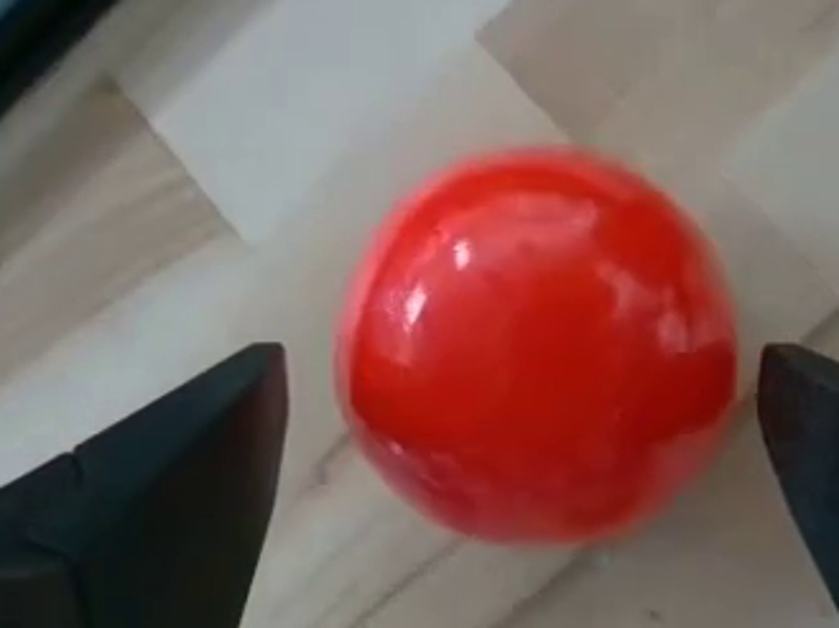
<question>For my lab report, what is the width of the red ball at pixel [536, 345]?</question>
<answer>approximately 5.4 cm</answer>
<question>Camera-to-red ball at pixel [536, 345] range?</question>
<answer>approximately 10.3 cm</answer>
